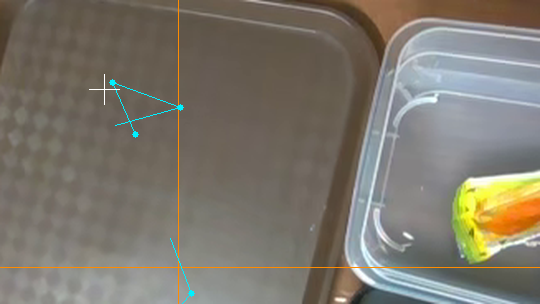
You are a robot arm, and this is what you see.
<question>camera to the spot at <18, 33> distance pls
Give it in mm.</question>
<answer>~410 millimeters</answer>
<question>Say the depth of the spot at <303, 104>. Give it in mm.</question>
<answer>~381 millimeters</answer>
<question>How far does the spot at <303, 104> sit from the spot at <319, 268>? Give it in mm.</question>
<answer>~111 millimeters</answer>
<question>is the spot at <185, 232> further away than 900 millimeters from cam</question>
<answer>no</answer>
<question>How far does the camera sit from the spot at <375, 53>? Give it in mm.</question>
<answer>~380 millimeters</answer>
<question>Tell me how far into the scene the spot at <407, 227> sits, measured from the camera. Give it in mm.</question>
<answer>~364 millimeters</answer>
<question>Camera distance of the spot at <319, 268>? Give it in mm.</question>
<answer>~365 millimeters</answer>
